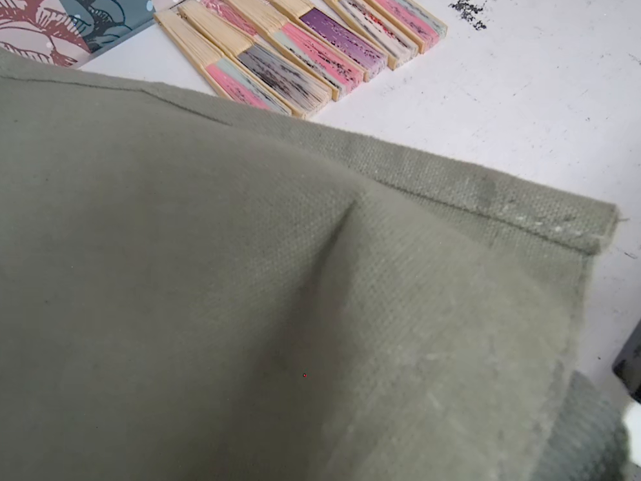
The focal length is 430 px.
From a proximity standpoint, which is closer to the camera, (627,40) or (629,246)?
(629,246)

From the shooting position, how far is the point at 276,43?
43.4cm

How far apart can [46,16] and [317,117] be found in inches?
11.77

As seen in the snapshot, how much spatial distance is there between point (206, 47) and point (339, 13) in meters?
0.136

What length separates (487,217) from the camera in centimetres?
12.0

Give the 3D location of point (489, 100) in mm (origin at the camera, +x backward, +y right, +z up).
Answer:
(-396, 148, 114)

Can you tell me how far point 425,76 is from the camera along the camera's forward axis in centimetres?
41.4

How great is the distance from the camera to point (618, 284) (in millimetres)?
311

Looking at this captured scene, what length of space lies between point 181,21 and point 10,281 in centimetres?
39.6

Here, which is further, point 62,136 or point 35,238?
point 62,136

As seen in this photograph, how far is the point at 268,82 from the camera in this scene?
0.410 m

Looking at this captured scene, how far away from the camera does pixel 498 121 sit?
1.262ft

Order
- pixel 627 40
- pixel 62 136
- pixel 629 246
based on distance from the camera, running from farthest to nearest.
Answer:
pixel 627 40, pixel 629 246, pixel 62 136

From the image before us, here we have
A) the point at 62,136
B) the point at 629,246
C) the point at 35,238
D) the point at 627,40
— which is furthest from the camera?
the point at 627,40

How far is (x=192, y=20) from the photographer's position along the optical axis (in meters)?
0.460

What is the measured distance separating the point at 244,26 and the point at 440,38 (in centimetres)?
19.2

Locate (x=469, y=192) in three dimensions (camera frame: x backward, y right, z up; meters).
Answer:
(-0.123, 0.041, 0.012)

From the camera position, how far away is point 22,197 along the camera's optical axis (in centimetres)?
15.2

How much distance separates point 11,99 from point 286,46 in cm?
30.0

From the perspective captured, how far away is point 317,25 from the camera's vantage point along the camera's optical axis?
0.441 meters

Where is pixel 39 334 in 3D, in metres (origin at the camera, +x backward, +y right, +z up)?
(-0.123, -0.082, -0.026)

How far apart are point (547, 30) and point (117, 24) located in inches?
17.57

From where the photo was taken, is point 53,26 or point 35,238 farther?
point 53,26
